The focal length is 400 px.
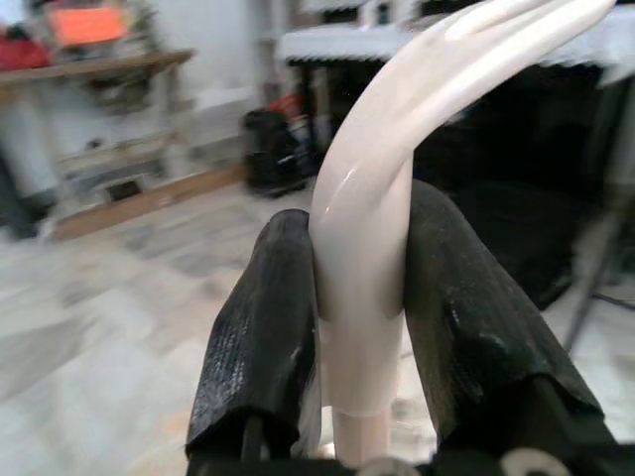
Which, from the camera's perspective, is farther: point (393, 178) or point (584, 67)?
point (584, 67)

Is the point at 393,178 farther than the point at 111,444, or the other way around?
the point at 111,444

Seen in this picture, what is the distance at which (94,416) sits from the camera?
3.036ft

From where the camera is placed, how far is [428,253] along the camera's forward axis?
6.7 cm

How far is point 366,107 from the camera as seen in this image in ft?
0.223

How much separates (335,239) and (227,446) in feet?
0.127

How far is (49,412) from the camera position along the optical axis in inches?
37.18

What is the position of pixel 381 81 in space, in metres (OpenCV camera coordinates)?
(0.011, -0.026, 0.069)

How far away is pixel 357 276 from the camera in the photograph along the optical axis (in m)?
0.077

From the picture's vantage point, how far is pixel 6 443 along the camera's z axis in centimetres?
89.4

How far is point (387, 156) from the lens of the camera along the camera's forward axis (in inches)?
2.57

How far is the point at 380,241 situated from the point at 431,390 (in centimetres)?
2.8

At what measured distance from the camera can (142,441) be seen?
2.851 ft

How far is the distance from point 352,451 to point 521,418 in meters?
0.061

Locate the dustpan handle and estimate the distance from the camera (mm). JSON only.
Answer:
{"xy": [370, 228], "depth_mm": 71}

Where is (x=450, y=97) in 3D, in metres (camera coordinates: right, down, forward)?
(0.021, -0.021, 0.062)

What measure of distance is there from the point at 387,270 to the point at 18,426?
3.899 ft

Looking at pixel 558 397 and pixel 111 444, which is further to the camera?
pixel 111 444
